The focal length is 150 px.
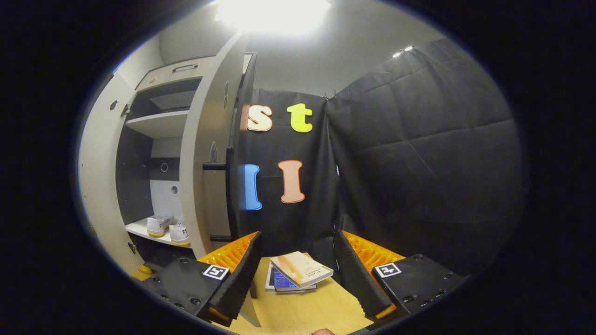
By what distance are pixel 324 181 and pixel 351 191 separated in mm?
236

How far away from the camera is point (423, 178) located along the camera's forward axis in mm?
438

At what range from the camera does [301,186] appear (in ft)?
3.317

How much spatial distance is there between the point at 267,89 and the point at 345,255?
52.93 inches

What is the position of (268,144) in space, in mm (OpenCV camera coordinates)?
(-208, -205, 982)

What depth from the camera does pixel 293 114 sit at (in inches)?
42.87

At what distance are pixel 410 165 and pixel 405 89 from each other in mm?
457

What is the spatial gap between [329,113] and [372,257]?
1233 millimetres

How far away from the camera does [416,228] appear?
1.427ft

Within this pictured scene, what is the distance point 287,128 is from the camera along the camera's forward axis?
1.050 m

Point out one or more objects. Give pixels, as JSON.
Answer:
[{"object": "shoes", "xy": [179, 233]}]

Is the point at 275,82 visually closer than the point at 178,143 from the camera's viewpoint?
No

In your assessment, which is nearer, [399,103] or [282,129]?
[399,103]

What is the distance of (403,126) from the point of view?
21.08 inches

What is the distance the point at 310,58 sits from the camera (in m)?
1.214

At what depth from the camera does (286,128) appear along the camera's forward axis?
1047 mm

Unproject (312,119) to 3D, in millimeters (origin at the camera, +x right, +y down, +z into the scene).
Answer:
(106, -469, 1136)

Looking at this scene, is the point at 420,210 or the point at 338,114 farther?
the point at 338,114
